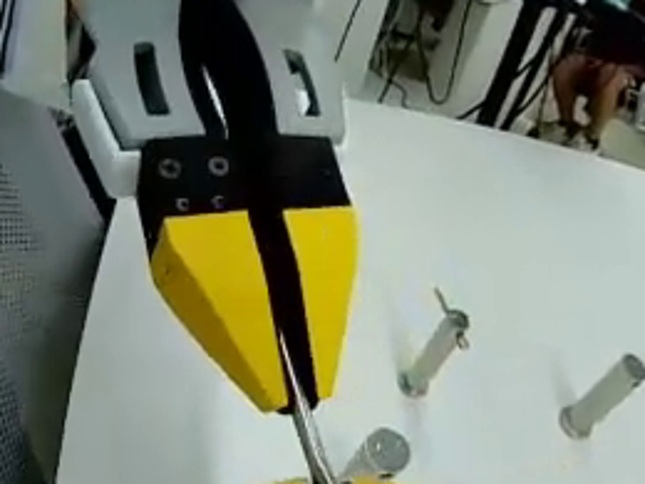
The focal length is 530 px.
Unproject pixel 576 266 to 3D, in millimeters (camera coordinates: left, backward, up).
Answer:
(-226, -429, -21)

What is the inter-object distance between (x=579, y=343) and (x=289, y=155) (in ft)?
1.032

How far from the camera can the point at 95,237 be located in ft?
1.066

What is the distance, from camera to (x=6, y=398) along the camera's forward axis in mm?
224

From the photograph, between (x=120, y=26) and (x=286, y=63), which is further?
(x=286, y=63)

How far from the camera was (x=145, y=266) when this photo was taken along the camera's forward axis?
1.021 ft

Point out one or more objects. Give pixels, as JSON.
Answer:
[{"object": "cotter pin", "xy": [313, 435]}]

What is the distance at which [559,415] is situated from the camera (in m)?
0.301

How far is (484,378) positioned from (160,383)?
194 millimetres

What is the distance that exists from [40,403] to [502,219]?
1.272 feet

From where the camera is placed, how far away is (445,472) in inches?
10.08

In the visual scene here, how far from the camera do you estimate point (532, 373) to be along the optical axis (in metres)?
0.324

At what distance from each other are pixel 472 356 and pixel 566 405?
2.95 inches

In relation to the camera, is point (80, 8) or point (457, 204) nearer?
point (80, 8)

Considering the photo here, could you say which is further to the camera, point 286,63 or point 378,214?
point 378,214

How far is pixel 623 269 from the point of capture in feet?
1.474

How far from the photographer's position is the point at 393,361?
0.305 m

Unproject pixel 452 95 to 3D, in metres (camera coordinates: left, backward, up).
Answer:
(-0.560, -2.151, 0.625)
